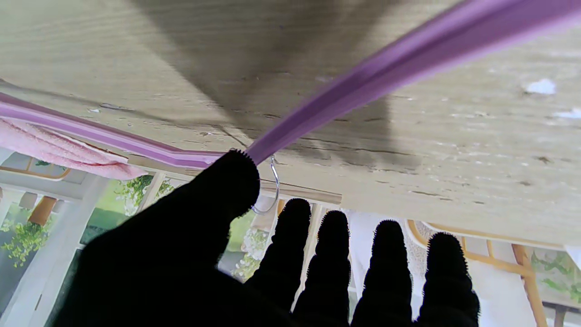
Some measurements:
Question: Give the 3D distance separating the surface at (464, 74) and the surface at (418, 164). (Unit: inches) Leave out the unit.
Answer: 4.0

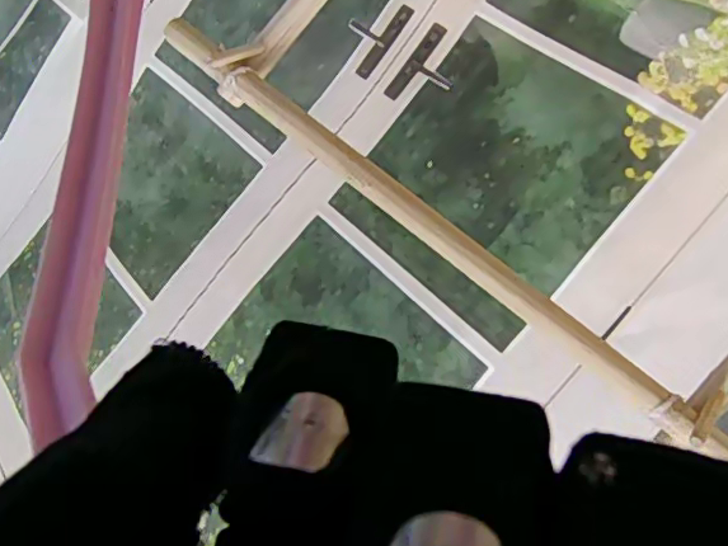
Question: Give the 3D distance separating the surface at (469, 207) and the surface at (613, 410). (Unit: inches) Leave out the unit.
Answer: 7.6

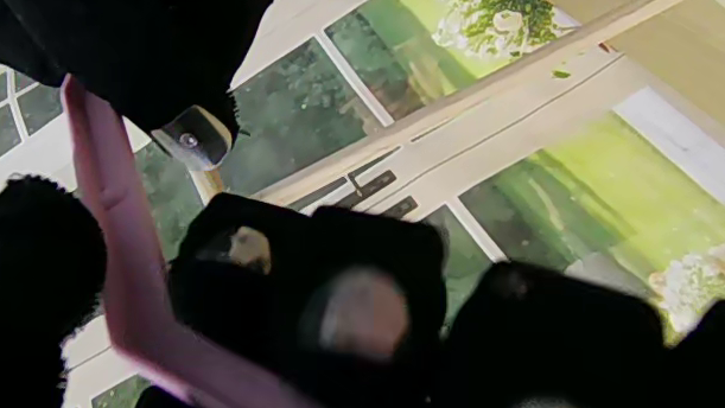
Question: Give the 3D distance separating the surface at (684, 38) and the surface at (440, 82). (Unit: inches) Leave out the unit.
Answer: 10.6

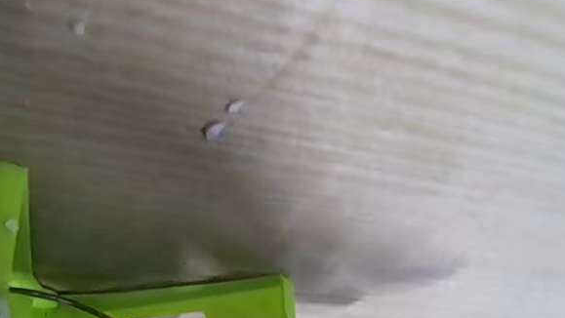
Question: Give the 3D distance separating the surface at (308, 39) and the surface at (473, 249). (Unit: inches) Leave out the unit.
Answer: 3.6

